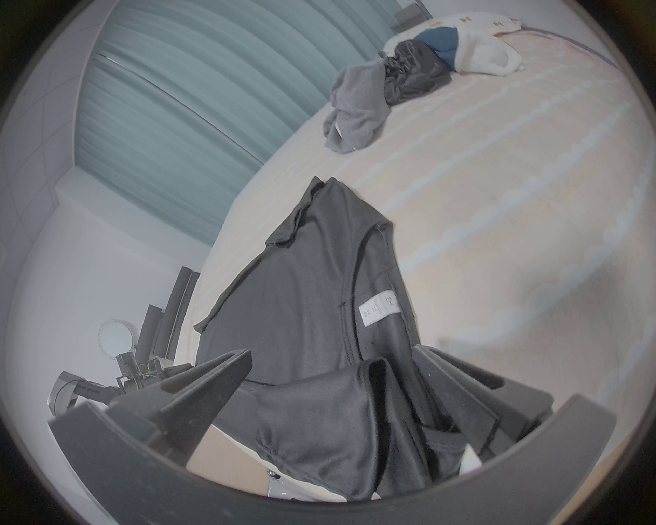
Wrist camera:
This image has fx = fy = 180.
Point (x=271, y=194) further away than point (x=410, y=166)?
Yes
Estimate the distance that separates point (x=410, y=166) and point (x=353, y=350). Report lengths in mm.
216 mm
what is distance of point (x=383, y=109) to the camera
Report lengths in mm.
279 mm
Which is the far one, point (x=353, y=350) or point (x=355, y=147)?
Point (x=355, y=147)
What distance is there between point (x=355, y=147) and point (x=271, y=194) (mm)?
365 mm
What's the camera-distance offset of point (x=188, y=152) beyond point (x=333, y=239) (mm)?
1017 mm
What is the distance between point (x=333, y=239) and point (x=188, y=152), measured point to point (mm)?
1954 mm
